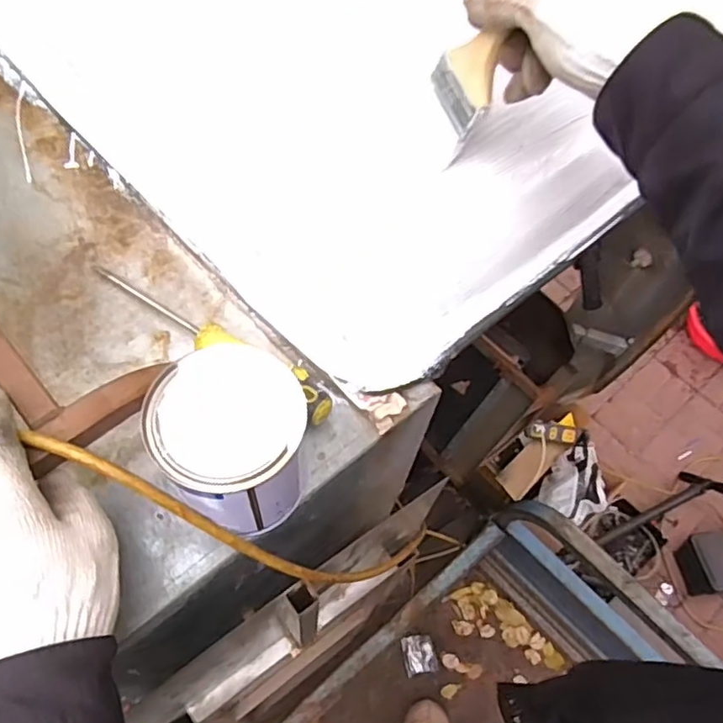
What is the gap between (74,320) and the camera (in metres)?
0.477

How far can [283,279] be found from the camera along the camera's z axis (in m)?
0.491

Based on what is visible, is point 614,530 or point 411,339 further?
point 614,530

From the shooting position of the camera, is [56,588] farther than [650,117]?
No

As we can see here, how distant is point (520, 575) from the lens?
140.8 centimetres

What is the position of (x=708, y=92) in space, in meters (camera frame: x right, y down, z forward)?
(0.179, -0.138, 0.349)

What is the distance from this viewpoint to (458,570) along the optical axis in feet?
3.972

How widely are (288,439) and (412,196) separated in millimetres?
236

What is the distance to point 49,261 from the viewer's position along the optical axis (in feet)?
1.652

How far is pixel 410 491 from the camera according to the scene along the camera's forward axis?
1.470 m

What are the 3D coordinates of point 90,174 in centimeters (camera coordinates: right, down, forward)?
(-23.5, -15.9, 55.0)

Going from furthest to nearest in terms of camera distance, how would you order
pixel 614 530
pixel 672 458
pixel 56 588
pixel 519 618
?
pixel 672 458 > pixel 614 530 > pixel 519 618 > pixel 56 588

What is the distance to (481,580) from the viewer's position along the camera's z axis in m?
1.450

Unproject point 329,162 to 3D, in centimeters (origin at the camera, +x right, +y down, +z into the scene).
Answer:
(-2.6, -15.8, 52.1)

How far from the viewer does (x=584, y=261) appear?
129.1 cm

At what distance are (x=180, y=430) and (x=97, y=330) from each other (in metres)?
0.180

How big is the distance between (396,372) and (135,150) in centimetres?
30.6

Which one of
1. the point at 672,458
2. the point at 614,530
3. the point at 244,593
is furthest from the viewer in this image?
the point at 672,458

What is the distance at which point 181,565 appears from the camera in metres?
0.385

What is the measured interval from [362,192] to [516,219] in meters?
0.123

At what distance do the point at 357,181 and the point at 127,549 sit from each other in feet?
1.064

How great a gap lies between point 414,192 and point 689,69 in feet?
0.633

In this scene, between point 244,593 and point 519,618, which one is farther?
point 519,618
